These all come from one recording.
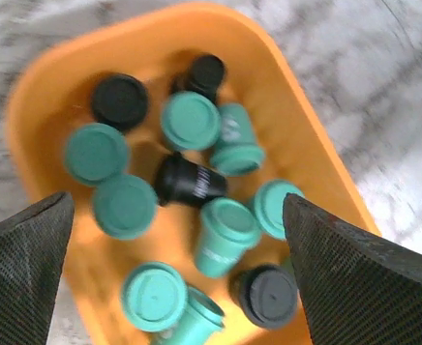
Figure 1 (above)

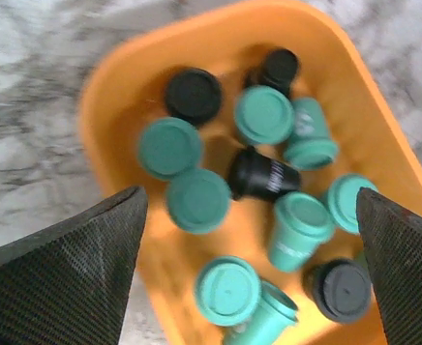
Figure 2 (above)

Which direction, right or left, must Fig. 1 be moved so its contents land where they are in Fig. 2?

right

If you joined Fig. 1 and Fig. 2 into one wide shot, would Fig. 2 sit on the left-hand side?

yes

